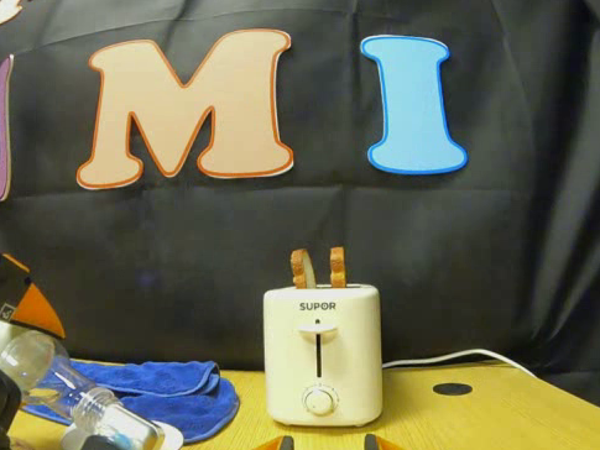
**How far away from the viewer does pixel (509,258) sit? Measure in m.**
Around 0.595 m.

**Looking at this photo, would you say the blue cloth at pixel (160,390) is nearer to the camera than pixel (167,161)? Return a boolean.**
True

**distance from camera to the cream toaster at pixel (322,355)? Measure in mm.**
About 388 mm from the camera.

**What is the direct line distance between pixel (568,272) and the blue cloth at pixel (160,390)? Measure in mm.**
I'd say 681 mm.

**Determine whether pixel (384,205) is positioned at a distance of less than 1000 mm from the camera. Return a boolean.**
True

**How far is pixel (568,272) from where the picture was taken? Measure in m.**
Pixel (568,272) sits about 0.569 m away.

